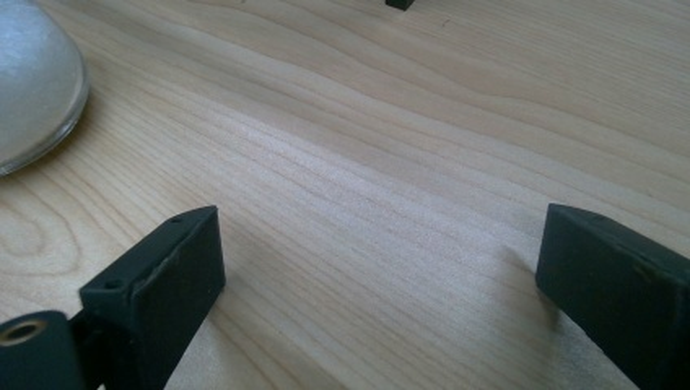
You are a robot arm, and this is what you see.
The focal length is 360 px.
**Of pixel <373, 34> and pixel <589, 132>, which has the smaller depth?**
pixel <589, 132>

**What is the depth value of pixel <368, 78>? Give it in m.**
about 0.123 metres

**Depth reading at pixel <31, 88>? Give it in m.**
about 0.099 metres

**Tell me the distance from the camera to pixel <563, 203>. Give it in m.**
about 0.098 metres

**Distance of pixel <31, 88> relative to pixel <285, 252>? Give it in m.**
about 0.085 metres

**Roughly how far is pixel <373, 34> from pixel <220, 372> in the actual scene? Give it in m.**
about 0.122 metres

